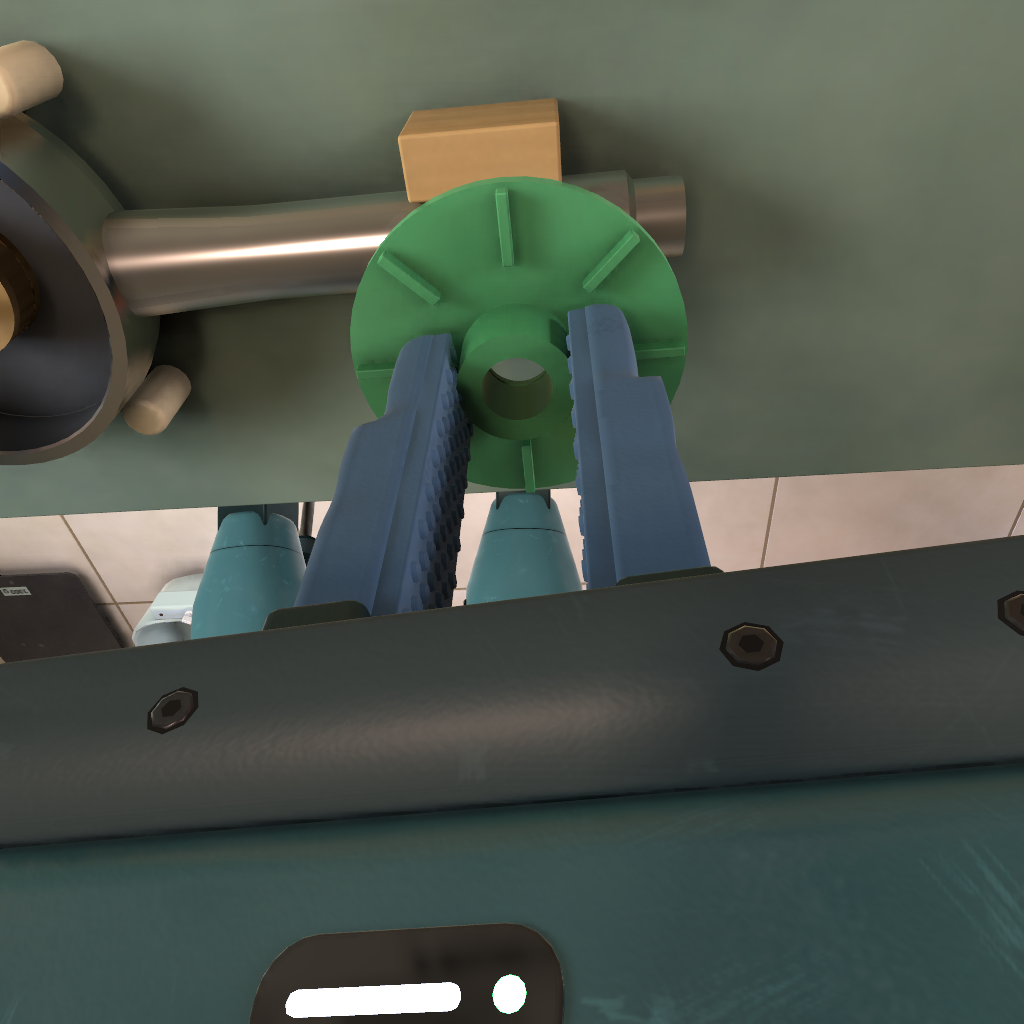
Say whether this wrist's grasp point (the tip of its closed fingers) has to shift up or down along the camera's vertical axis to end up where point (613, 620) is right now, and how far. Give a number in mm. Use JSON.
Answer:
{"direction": "down", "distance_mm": 39}

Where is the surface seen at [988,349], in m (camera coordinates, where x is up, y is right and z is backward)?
(0.054, 0.157, -0.246)

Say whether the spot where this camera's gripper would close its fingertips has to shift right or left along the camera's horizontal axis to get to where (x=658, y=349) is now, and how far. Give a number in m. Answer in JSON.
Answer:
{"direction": "right", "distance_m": 0.028}

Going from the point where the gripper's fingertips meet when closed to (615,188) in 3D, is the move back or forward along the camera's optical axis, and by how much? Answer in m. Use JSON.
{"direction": "forward", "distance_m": 0.046}

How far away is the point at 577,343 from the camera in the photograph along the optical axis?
131 mm

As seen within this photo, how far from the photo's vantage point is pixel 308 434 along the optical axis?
27.5 cm

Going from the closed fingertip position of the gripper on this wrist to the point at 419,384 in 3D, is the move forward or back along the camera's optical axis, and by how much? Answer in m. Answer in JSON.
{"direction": "back", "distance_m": 0.019}

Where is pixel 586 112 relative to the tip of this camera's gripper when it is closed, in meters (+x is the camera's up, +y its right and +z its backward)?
(0.080, 0.019, -0.055)

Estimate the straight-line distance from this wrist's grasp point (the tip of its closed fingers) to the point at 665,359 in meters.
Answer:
0.03

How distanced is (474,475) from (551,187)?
0.214 feet

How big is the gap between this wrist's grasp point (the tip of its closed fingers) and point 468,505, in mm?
1282

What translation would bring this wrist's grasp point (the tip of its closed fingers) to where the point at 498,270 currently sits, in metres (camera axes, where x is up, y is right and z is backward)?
(0.016, -0.004, 0.009)

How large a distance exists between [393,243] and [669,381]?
6.1 centimetres

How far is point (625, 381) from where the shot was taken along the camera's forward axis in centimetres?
11.6

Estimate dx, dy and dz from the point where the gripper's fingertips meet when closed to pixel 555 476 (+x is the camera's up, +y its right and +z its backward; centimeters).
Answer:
(-2.1, 0.9, -2.1)

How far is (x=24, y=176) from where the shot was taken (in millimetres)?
188

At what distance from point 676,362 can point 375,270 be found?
62mm

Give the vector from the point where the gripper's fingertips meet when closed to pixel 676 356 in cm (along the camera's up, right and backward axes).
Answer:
(0.1, 3.1, 0.2)

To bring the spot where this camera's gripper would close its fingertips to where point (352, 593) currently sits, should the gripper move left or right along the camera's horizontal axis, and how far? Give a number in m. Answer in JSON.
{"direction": "left", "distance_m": 0.021}

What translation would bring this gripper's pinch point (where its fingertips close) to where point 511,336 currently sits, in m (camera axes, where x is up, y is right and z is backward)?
(0.002, -0.001, 0.015)
